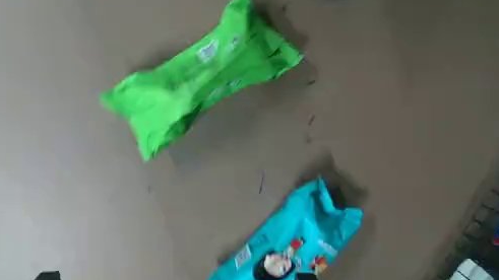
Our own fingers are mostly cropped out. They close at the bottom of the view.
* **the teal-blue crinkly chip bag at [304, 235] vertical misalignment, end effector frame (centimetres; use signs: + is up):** -2.8
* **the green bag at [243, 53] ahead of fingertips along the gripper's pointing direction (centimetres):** 10.0
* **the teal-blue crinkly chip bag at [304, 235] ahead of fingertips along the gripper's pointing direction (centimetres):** 11.8
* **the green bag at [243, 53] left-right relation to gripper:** right
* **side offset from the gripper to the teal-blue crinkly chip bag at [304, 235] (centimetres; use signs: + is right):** +7.9
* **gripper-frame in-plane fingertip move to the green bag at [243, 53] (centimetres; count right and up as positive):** +3.3, +9.7
